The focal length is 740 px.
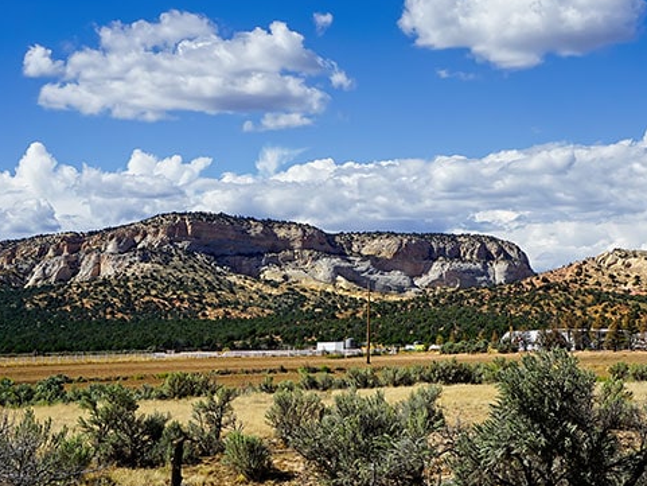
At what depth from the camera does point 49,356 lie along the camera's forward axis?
263 feet

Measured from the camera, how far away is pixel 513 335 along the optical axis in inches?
2837

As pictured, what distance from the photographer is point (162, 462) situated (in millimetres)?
18577

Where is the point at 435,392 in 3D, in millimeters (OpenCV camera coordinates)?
(2947, 3942, 19140)

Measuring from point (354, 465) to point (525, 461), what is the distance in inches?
80.4

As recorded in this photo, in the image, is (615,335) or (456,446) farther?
(615,335)

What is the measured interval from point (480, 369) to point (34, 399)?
76.8ft

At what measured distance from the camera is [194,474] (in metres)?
17.3

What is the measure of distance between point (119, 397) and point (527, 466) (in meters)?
14.4

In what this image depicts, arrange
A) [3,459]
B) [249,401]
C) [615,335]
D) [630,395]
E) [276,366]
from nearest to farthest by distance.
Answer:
1. [3,459]
2. [630,395]
3. [249,401]
4. [276,366]
5. [615,335]

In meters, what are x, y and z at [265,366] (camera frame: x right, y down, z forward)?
(-4.35, 9.83, 59.29)

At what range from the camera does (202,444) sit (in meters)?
20.0

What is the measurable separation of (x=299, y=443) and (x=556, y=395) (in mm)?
3160

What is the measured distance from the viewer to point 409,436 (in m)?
9.16

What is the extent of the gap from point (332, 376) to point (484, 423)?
34.6 m

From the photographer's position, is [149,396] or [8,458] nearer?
[8,458]

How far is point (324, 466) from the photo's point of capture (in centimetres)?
881

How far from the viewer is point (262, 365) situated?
6152 centimetres

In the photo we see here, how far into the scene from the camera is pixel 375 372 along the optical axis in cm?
4460

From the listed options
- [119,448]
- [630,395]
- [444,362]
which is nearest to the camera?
[630,395]

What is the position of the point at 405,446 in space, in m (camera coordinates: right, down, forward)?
(0.95, 2.34, 8.40)

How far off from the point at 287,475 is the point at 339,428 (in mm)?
7919

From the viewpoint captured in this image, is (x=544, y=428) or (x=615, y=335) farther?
(x=615, y=335)
